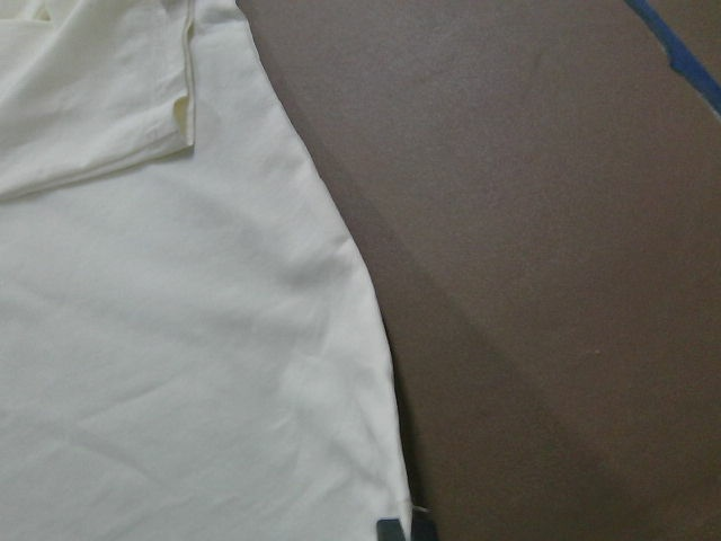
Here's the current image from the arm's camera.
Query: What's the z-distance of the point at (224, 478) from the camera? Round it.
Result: 0.21 meters
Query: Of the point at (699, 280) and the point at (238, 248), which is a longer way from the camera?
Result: The point at (238, 248)
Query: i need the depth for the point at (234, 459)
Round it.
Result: 0.21 meters
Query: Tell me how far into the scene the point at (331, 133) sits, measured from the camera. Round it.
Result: 0.24 meters
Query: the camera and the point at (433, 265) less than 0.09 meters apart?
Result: No
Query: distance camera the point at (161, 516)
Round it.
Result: 0.21 meters
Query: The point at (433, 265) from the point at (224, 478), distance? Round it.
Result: 0.12 meters
